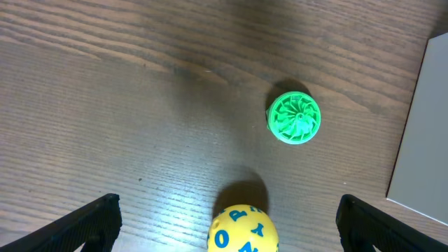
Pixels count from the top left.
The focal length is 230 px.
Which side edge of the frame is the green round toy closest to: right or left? Right.
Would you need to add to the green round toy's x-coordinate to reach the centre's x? No.
